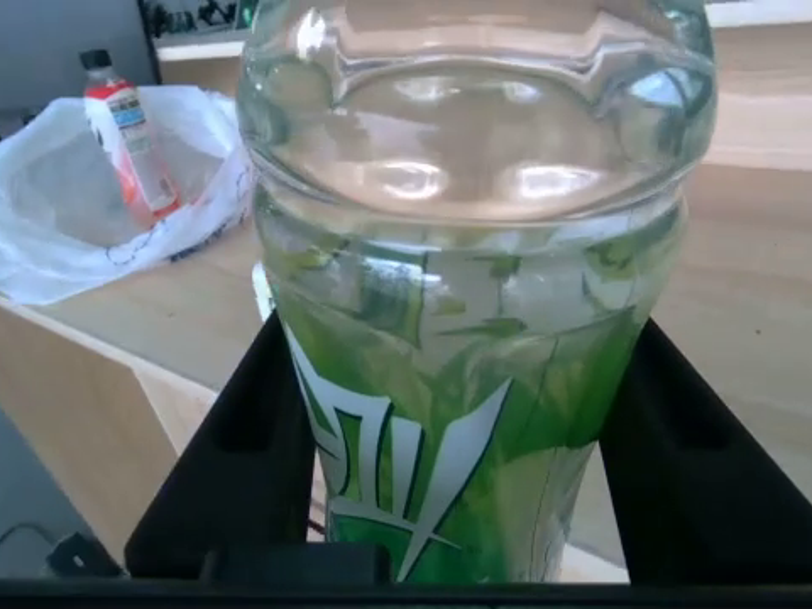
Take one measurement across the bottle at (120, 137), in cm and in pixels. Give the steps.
Physical size: about 5.8 cm
Opposite edges: (102, 145), (149, 126)
Size in the image = sqrt((149 - 102)^2 + (145 - 126)^2) = 51 px
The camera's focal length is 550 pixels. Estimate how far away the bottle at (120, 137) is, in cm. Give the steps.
Depth = focal length * physical size / size in the image = 550 * 5.8 / 51 = 62.5 cm
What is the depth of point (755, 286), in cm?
40.4
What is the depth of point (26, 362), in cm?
110.8
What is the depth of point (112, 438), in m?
1.302
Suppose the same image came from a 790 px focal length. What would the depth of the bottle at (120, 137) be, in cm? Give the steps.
Depth = focal length * physical size / size in the image = 790 * 5.8 / 51 = 89.8 cm
